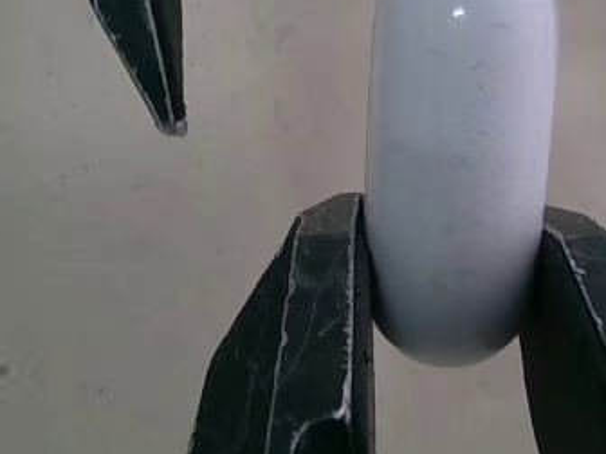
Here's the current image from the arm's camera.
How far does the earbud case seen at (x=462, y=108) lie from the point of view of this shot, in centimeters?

Approx. 7.2 cm.

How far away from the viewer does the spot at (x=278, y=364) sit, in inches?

Approx. 2.6 in.

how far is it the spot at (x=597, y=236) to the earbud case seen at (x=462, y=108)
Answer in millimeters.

Approx. 22 mm.

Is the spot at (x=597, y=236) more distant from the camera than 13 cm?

No.

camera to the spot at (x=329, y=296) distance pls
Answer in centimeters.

Approx. 7.1 cm.

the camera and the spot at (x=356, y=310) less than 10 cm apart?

Yes.

